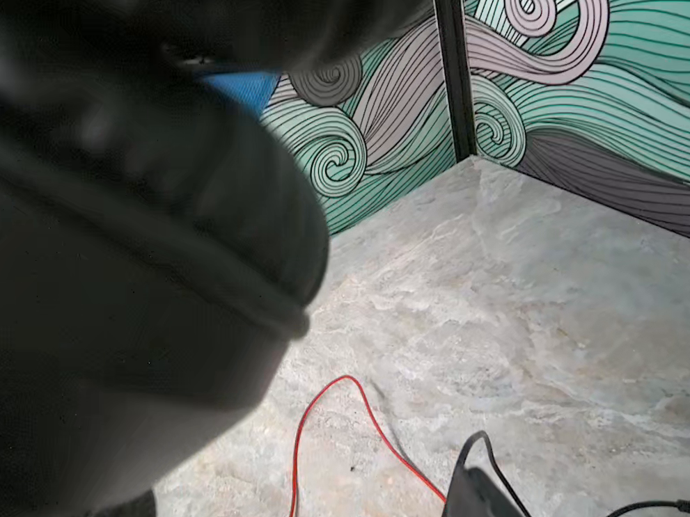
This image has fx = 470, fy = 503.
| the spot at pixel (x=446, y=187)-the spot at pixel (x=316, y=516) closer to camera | The spot at pixel (x=316, y=516). |
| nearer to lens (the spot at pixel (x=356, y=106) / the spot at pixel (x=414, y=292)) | The spot at pixel (x=414, y=292). |
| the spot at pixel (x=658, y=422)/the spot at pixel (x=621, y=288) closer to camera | The spot at pixel (x=658, y=422). |
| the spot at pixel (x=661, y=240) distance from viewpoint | 0.63 meters. |
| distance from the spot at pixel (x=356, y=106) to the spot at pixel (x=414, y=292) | 0.32 meters. |
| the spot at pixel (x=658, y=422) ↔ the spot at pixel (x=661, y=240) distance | 0.25 meters. |
